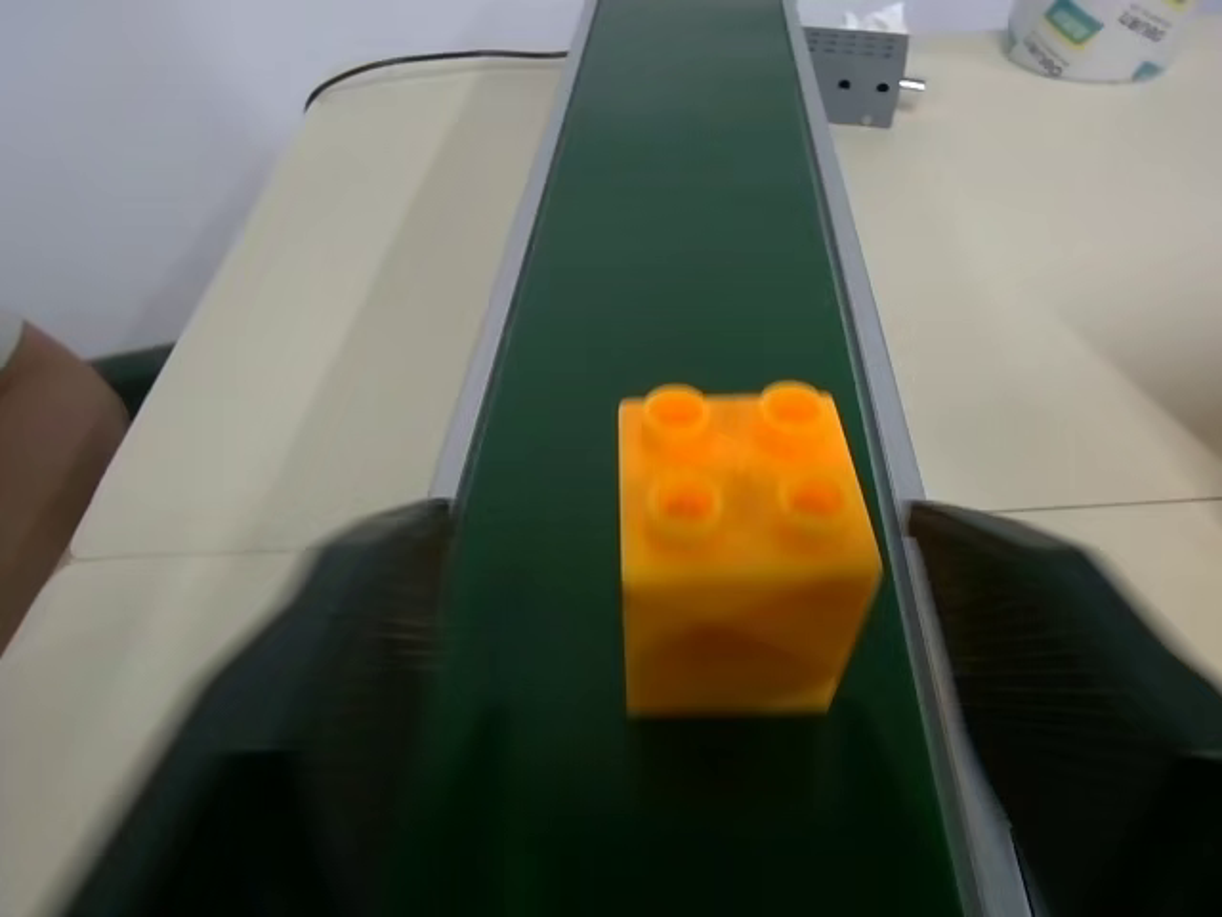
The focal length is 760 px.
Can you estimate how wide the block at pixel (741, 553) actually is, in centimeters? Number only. 2.9
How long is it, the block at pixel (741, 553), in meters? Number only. 0.043
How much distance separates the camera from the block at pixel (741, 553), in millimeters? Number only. 86
